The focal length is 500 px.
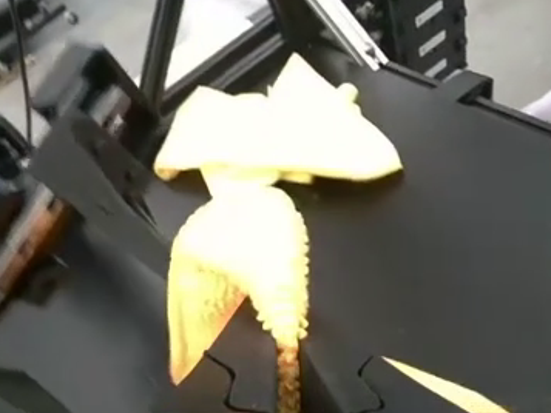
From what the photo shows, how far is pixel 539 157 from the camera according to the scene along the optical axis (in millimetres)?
377

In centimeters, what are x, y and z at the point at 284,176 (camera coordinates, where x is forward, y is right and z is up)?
(43.1, 0.7, 2.5)

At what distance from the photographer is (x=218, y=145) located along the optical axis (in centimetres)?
43.5

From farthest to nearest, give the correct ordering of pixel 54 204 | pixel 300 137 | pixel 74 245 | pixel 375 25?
pixel 375 25 → pixel 74 245 → pixel 300 137 → pixel 54 204

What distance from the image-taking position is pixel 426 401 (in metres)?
0.062

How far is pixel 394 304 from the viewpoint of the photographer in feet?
1.103

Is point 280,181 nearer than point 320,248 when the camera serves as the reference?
No

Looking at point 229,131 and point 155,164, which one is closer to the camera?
point 229,131

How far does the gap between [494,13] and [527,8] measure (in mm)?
98

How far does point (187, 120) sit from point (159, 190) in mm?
75

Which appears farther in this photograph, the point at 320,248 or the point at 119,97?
the point at 320,248

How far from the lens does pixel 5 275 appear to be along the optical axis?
0.631 ft

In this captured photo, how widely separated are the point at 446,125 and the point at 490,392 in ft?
0.726

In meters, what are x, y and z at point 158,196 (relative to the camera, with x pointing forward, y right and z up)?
(0.490, -0.117, 0.010)

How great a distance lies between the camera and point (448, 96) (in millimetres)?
445

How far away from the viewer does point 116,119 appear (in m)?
0.216

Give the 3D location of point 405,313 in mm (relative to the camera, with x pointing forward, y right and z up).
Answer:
(330, 83, -70)

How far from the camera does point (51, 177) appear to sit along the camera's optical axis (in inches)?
6.87

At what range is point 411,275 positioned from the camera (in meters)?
0.347

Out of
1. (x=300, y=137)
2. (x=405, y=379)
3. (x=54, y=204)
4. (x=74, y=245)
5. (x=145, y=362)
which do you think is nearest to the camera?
(x=405, y=379)

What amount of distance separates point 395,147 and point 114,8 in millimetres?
3304

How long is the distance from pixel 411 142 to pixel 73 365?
13.05 inches

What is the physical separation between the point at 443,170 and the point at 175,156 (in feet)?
0.773
